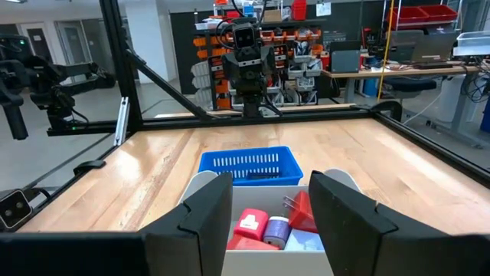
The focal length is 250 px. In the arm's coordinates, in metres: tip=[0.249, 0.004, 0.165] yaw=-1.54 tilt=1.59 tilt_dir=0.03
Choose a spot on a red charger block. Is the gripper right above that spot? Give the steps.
Red charger block: pixel (250, 226)
Where the gripper would land: below the image
Gap right in the image ≈ -0.015 m
Gap up in the image ≈ 0.141 m
Image right, in the arm's axes = (cos(yaw), sin(yaw)) = (cos(-1.54), sin(-1.54)) = (0.031, -1.000)
Image up, in the arm's axes = (-sin(yaw), cos(yaw)) = (1.000, 0.031)
Move = gap right × image right + gap up × image up = -0.015 × (0.031, -1.000) + 0.141 × (1.000, 0.031) = (0.141, 0.019) m
Target = tip + move = (0.249, 0.004) + (0.141, 0.019) = (0.390, 0.023) m
Length of the move = √(0.141² + 0.019²) = 0.142 m
Lined up (within 0.02 m)? 0.142 ≥ 0.02, so no
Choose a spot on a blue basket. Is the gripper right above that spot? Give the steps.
Blue basket: pixel (253, 164)
Where the gripper would land: below the image
Gap right in the image ≈ -0.009 m
Gap up in the image ≈ 0.299 m
Image right, in the arm's axes = (cos(yaw), sin(yaw)) = (cos(-1.54), sin(-1.54)) = (0.031, -1.000)
Image up, in the arm's axes = (-sin(yaw), cos(yaw)) = (1.000, 0.031)
Move = gap right × image right + gap up × image up = -0.009 × (0.031, -1.000) + 0.299 × (1.000, 0.031) = (0.299, 0.018) m
Target = tip + move = (0.249, 0.004) + (0.299, 0.018) = (0.548, 0.022) m
Length of the move = √(0.299² + 0.018²) = 0.300 m
Lined up (within 0.02 m)? 0.300 ≥ 0.02, so no
